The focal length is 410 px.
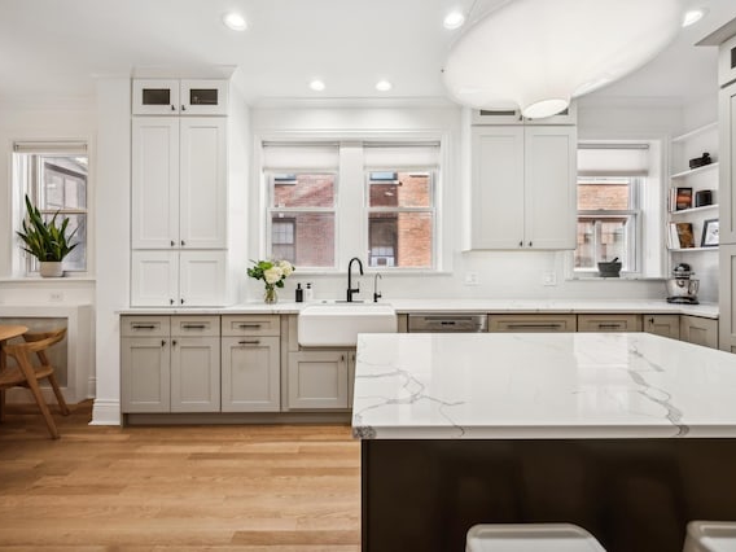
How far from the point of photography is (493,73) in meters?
1.07

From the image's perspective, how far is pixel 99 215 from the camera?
321 cm

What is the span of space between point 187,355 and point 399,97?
109 inches

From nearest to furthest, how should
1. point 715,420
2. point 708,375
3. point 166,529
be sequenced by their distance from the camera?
point 715,420, point 708,375, point 166,529

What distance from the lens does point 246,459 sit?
2.63 metres

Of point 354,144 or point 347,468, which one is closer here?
point 347,468

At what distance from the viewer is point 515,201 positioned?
133 inches

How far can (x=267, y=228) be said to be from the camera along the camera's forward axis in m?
3.89

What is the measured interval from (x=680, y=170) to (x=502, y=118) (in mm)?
1773

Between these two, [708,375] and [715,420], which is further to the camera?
[708,375]

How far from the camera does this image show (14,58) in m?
3.09

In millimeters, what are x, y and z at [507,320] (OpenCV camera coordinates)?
(1050, 336, 3044)

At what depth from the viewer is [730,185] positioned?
247 centimetres

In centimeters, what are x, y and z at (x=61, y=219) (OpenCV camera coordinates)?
(-288, -53, 392)

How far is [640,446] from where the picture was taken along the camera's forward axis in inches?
39.5

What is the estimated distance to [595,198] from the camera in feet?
12.4

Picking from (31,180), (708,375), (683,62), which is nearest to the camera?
(708,375)

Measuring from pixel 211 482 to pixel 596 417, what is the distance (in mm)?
2238

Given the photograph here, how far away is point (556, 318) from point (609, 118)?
2.01m

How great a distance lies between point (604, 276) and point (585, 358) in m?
2.73

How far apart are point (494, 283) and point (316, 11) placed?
2.57 meters

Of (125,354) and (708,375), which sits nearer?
(708,375)

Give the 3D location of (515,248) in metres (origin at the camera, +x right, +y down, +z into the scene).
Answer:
(1.24, -0.23, 3.39)
